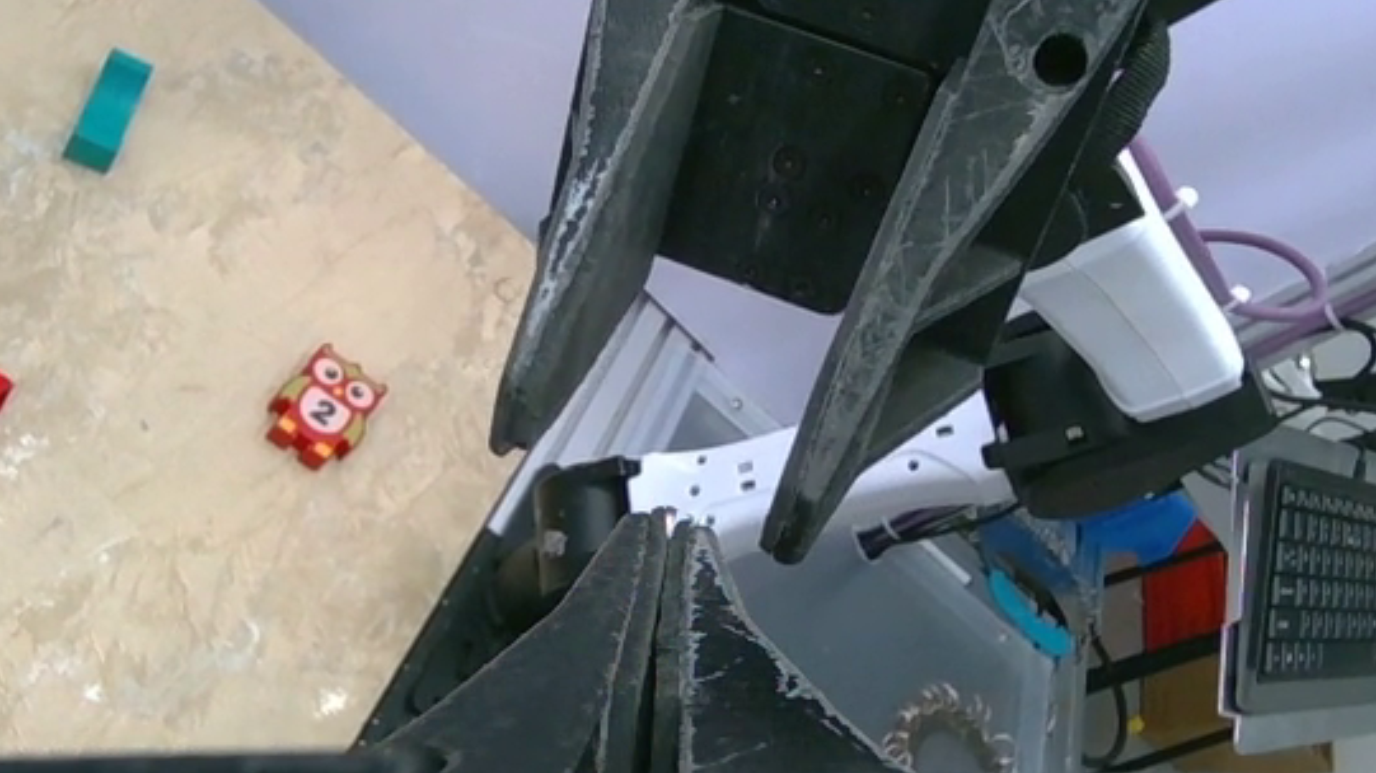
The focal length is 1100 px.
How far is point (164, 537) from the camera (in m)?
0.578
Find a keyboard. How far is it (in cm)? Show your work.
Location: (1341, 596)
Edge pixels: (1331, 679), (1360, 480)
Size in pixels = sqrt((1360 - 1331)**2 + (679 - 480)**2) = 201 px
Real size ~ 13.1 cm
Distance = focal length * real size / size in pixels = 1100 * 13.1 / 201 = 71.7 cm
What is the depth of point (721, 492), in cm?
58.3
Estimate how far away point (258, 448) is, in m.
0.636
